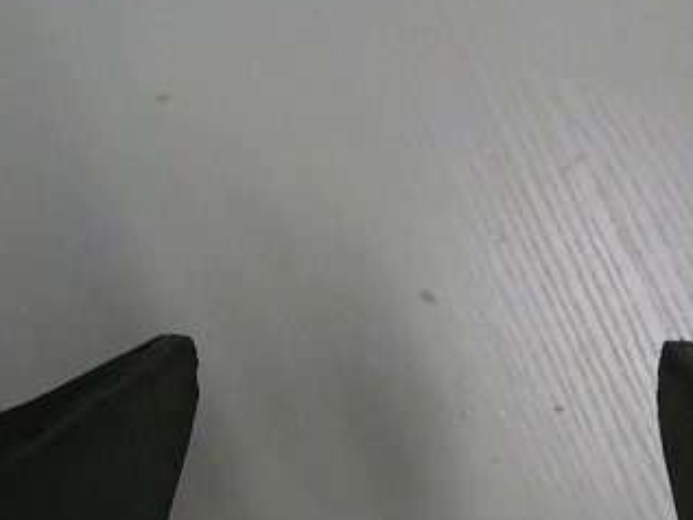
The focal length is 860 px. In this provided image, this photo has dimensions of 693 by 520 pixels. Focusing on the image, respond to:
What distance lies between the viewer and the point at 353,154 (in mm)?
275

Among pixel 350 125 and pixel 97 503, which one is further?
pixel 350 125

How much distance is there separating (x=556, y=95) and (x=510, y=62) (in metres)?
0.02

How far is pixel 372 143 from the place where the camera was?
275mm

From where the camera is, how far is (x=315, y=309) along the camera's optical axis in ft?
0.89

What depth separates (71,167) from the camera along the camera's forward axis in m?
0.28

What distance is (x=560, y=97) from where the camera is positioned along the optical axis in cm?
27.3

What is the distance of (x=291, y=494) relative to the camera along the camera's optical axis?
26.9 centimetres

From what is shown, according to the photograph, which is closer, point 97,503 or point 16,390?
point 97,503

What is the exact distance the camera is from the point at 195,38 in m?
0.28

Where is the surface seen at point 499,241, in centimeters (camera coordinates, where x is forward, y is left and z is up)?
(27.0, -4.9, 0.6)

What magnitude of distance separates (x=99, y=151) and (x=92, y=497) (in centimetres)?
18.3

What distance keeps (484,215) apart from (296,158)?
6.2 cm

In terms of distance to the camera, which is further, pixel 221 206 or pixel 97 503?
pixel 221 206

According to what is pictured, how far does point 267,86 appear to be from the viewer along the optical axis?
278 mm

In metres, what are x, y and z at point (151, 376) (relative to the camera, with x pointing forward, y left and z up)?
(0.134, 0.029, -0.018)

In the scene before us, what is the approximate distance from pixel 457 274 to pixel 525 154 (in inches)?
1.75

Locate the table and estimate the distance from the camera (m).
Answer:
(536, 57), 0.274 m
